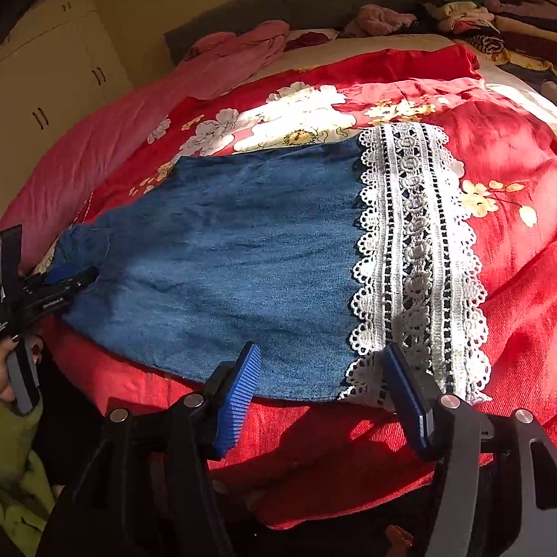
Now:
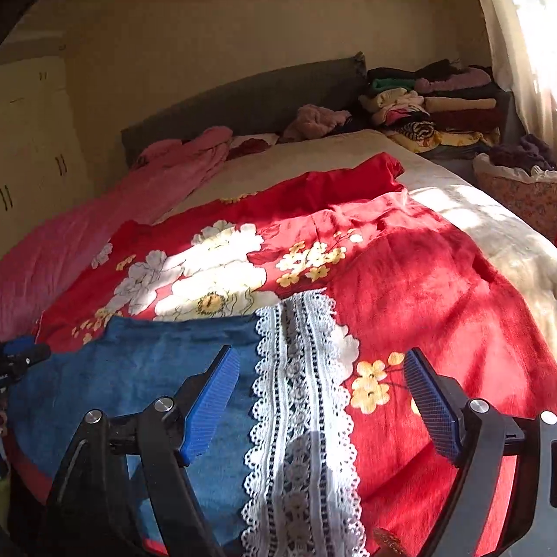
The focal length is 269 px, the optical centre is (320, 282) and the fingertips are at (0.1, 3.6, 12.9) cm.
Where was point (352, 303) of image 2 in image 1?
[452, 136]
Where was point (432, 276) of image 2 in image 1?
[519, 137]
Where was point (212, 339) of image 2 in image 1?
[306, 155]
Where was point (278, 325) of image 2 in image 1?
[386, 139]
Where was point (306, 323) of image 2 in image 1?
[419, 132]
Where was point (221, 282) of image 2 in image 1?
[307, 123]
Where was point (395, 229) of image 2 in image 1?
[481, 99]
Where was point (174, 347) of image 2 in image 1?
[259, 170]
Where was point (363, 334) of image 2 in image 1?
[466, 158]
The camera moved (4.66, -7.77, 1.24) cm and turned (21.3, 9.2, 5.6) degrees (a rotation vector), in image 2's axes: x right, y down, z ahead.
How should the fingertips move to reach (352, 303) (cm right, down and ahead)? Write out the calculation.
Match in image 1: (452, 136)
Lens distortion: too large to triangulate
Depth ≈ 24.3 cm
Right of the camera = (x − centre x) × depth ÷ focal length = (352 − 320) × 24.3 ÷ 269 = 2.9 cm
Down from the camera = (y − centre y) × depth ÷ focal length = (303 − 282) × 24.3 ÷ 269 = 1.9 cm
Offset = (right, down, depth) − fingertips = (2.9, 1.9, 24.3) − (0.1, 3.6, 12.9) = (2.8, -1.7, 11.4) cm
Between the fingers? no
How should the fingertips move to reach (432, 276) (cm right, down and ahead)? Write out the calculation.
Match in image 1: (519, 137)
Lens distortion: too large to triangulate
Depth ≈ 25.4 cm
Right of the camera ≈ 11.2 cm
Down from the camera ≈ -0.7 cm
Offset = (right, down, depth) − fingertips = (11.2, -0.7, 25.4) − (0.1, 3.6, 12.9) = (11.1, -4.3, 12.5) cm
Between the fingers? no
